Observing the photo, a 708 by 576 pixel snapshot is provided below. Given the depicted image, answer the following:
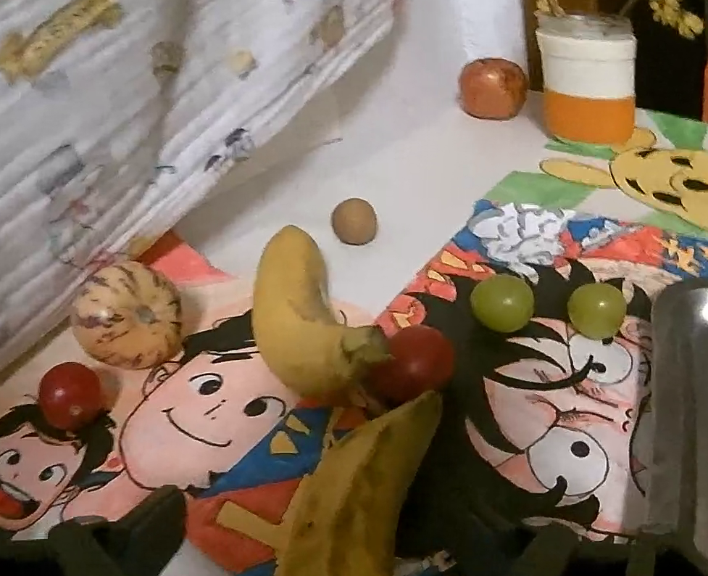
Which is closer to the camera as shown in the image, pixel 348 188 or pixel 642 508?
pixel 642 508

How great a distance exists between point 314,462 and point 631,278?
183 millimetres

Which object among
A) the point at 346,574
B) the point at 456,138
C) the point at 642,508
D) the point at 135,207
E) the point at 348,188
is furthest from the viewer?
the point at 456,138

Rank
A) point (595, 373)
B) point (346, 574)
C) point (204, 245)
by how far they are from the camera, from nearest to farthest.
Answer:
1. point (346, 574)
2. point (595, 373)
3. point (204, 245)

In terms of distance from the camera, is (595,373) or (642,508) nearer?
(642,508)

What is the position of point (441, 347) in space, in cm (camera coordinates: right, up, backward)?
(3.2, -2.1, -19.6)

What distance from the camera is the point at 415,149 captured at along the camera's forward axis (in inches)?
16.94

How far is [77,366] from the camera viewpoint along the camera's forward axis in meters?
0.21

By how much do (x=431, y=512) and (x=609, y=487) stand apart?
6.1cm

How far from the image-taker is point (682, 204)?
315mm

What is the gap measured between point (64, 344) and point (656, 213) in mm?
354

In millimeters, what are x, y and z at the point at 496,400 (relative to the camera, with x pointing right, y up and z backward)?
(54, -41, -197)

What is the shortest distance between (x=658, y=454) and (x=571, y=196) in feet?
0.71

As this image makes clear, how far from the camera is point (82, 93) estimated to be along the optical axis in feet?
0.70

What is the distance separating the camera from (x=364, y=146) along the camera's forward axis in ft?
1.40

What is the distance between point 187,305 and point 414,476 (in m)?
0.17

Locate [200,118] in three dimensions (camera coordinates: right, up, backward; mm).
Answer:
(-83, 97, -285)

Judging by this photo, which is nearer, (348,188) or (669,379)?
(669,379)

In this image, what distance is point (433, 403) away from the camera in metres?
0.17

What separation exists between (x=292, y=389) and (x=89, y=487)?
9.1 cm

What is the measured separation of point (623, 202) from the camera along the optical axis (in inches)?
12.70

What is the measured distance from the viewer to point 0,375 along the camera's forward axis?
0.23 m

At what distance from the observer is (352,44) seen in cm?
35.1
